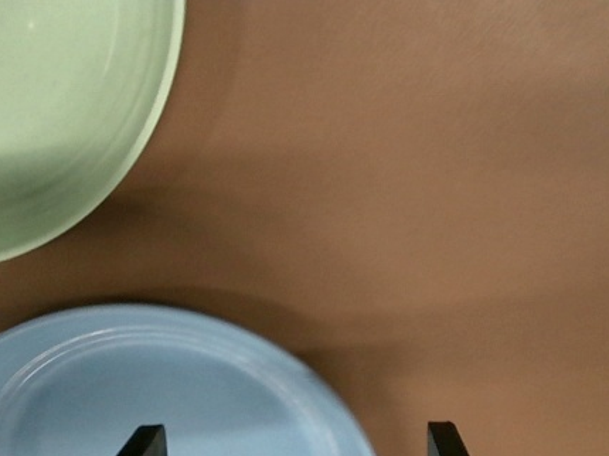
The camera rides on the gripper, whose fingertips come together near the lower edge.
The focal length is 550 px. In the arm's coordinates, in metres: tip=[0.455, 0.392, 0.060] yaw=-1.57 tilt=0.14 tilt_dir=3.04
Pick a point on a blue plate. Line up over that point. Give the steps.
Blue plate: pixel (30, 415)
Spot straight below the gripper: (308, 345)
Gap right in the picture ≈ -0.115 m
Gap up in the picture ≈ -0.026 m
Picture right, in the arm's axes = (cos(yaw), sin(yaw)) = (cos(-1.57), sin(-1.57)) = (0.001, -1.000)
Picture up, in the arm's axes = (-sin(yaw), cos(yaw)) = (1.000, 0.001)
Move = gap right × picture right + gap up × picture up = -0.115 × (0.001, -1.000) + (-0.026) × (1.000, 0.001) = (-0.026, 0.115) m
Target = tip + move = (0.455, 0.392) + (-0.026, 0.115) = (0.429, 0.507) m
Length of the move = √((-0.026)² + 0.115²) = 0.118 m
Lined up before the move (within 0.02 m)? 0.118 ≥ 0.02, so no
